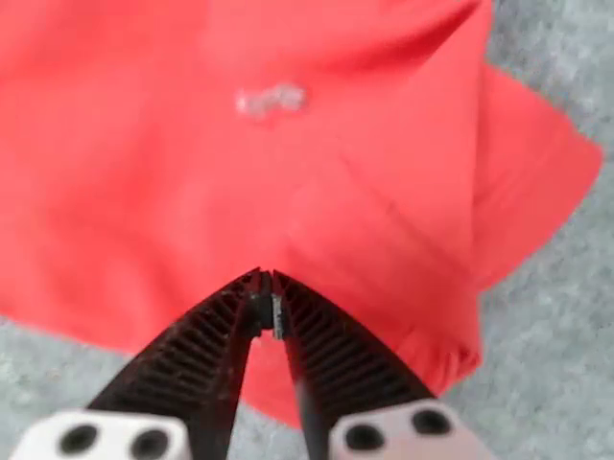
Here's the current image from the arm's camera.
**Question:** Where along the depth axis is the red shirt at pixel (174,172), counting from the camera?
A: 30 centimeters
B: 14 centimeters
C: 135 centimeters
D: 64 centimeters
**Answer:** B: 14 centimeters

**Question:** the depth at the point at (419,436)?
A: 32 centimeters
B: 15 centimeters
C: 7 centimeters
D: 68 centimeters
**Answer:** C: 7 centimeters

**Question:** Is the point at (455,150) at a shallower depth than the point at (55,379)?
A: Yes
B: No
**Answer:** A: Yes

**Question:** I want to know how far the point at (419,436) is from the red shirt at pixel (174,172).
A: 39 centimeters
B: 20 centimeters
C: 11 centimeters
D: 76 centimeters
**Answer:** C: 11 centimeters

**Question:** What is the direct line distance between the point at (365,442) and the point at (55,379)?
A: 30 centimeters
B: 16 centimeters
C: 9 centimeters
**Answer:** B: 16 centimeters

